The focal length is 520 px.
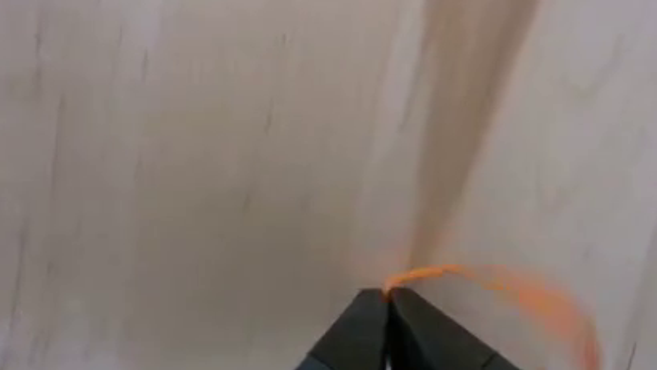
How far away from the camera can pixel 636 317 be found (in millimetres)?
141

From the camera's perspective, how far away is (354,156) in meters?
0.11

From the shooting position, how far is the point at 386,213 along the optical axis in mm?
112

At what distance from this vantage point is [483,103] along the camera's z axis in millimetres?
116

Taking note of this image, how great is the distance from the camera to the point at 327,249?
10.9cm

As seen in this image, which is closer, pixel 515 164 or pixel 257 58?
pixel 257 58

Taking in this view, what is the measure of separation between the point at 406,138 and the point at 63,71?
6.6 centimetres

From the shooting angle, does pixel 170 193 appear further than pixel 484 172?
No

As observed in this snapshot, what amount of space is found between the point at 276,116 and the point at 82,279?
0.154 feet

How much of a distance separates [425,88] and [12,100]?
0.253 ft

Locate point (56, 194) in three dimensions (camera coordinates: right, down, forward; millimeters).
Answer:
(-47, 2, 92)

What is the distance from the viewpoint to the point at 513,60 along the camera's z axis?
0.12 metres

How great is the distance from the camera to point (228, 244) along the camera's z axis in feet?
0.34

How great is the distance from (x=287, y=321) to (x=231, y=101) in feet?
0.15

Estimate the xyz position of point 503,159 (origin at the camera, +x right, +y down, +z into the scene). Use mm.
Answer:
(41, -6, 120)

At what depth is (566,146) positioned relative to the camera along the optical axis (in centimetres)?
12.5
